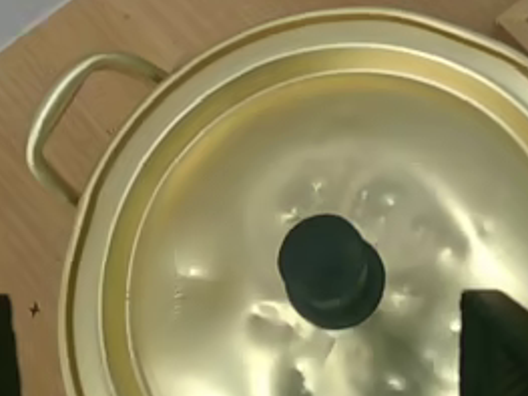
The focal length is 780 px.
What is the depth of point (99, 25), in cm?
36.2
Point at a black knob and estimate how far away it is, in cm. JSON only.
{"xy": [330, 268], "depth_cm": 19.9}
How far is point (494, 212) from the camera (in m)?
0.224
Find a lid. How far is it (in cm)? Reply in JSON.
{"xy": [286, 362], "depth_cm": 21.8}
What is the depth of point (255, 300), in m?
0.226
